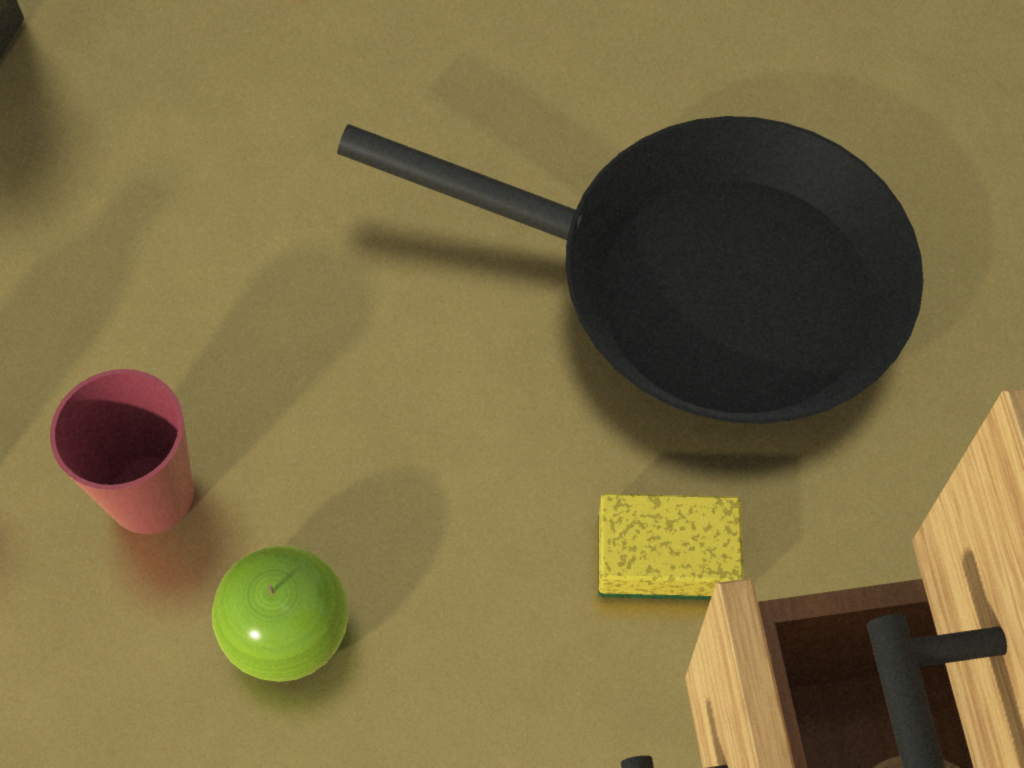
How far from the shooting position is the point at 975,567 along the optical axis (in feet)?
1.509

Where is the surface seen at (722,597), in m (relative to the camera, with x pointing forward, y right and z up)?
(0.523, 0.068, -0.069)

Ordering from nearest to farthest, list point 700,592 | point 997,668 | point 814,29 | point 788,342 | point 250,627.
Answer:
1. point 997,668
2. point 250,627
3. point 700,592
4. point 788,342
5. point 814,29

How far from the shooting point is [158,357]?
111.1 centimetres

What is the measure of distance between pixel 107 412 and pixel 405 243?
0.251 meters

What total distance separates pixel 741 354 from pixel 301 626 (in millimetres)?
358

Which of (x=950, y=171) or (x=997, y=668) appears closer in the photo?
(x=997, y=668)

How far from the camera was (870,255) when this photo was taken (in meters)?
1.132

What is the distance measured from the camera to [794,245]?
114.6 cm

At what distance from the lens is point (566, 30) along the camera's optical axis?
1.236 m

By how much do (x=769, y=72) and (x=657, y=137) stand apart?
0.135 metres

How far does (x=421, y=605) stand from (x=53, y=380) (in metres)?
0.300

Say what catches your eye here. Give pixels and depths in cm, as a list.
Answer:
- sponge [668, 545]: 101.1 cm

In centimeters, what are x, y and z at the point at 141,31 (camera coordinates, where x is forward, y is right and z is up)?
(123.7, -28.2, 26.8)

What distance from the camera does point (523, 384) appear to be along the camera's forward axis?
110.1 centimetres

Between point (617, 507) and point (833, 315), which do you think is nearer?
point (617, 507)

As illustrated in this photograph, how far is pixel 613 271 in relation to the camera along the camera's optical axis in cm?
113.6

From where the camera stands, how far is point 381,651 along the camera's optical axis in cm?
101.8
